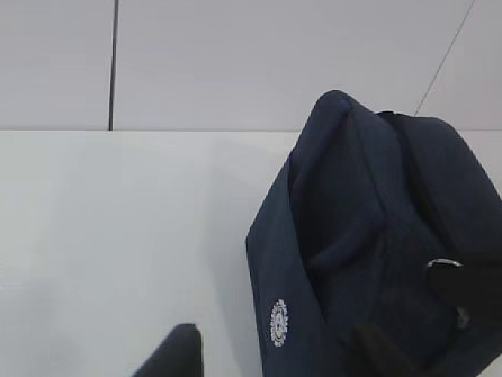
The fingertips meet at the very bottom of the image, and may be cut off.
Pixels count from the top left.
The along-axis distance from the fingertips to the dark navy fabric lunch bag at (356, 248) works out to 0.197 m.
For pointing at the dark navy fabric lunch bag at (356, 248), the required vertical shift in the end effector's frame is down.
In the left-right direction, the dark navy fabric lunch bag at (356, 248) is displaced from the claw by 0.050 m right.
